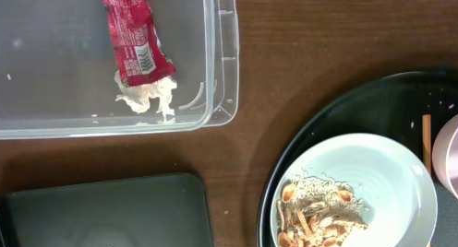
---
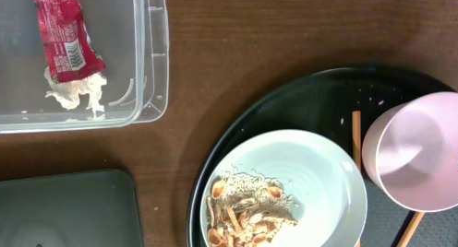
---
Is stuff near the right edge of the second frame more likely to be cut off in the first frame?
yes
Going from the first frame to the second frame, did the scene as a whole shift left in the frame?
yes
